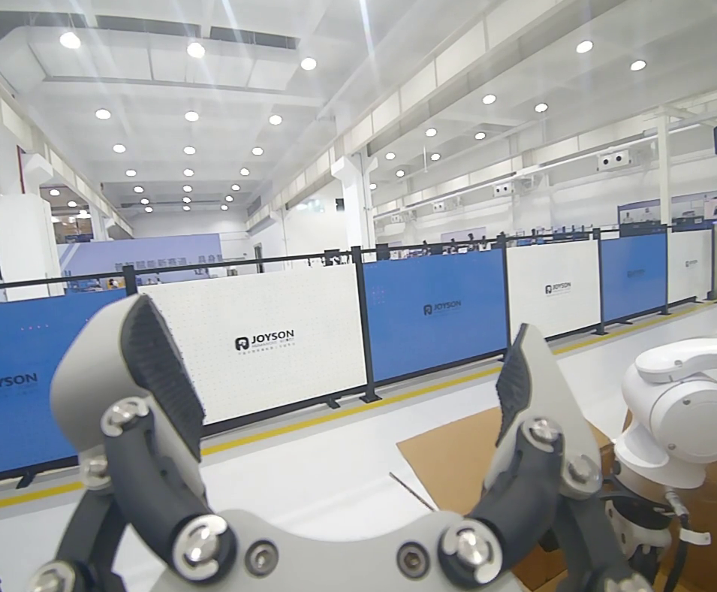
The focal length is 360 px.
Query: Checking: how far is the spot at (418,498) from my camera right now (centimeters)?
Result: 156 centimetres
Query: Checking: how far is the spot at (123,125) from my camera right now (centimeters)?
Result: 636 centimetres
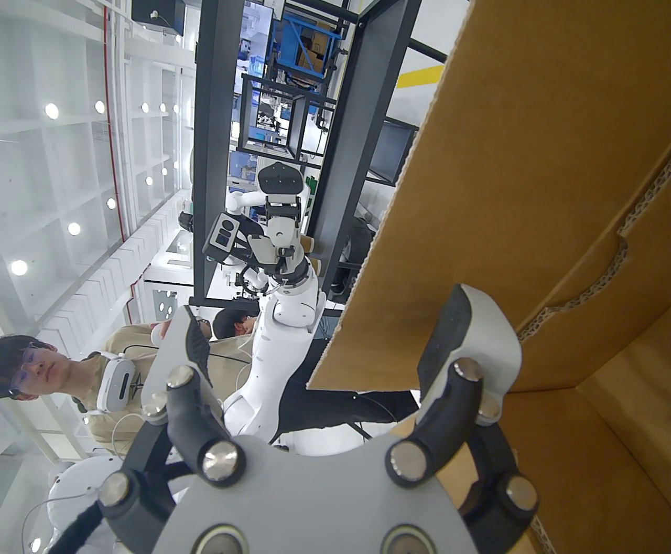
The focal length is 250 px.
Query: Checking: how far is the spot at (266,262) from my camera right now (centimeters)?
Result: 33 centimetres
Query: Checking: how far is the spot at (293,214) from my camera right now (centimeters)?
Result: 34 centimetres
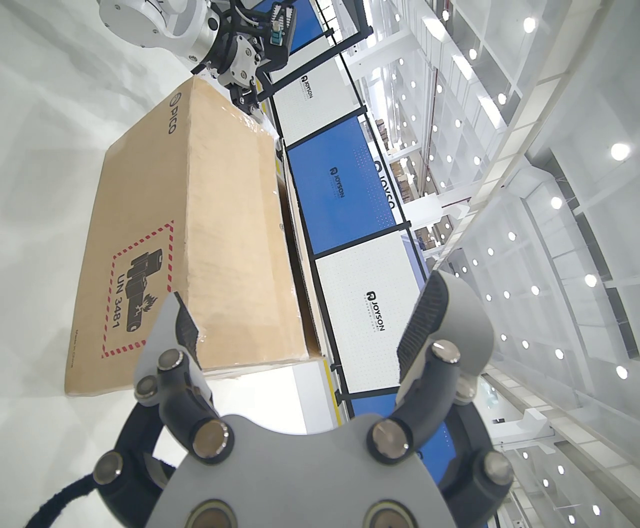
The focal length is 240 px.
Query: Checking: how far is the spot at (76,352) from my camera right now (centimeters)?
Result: 22 centimetres
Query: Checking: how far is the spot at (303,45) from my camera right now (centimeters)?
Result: 278 centimetres
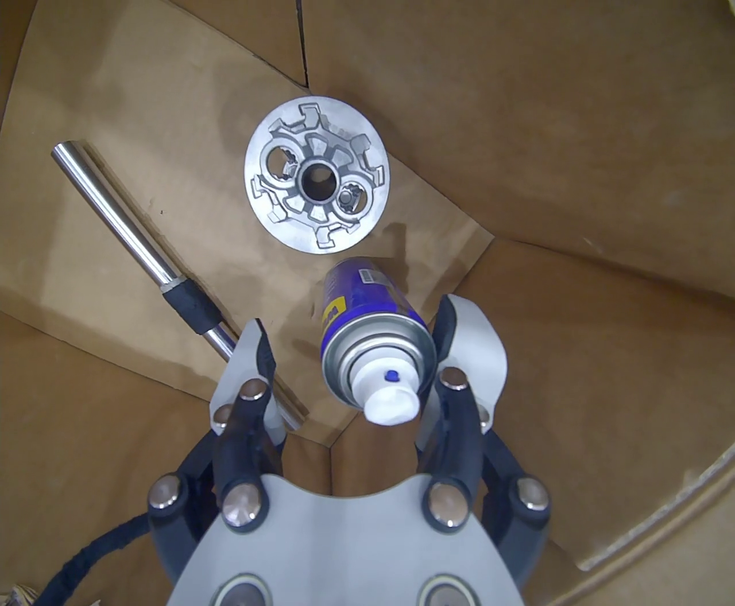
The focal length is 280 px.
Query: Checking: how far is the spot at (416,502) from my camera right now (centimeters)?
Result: 6 centimetres
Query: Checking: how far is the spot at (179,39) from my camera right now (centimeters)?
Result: 13 centimetres
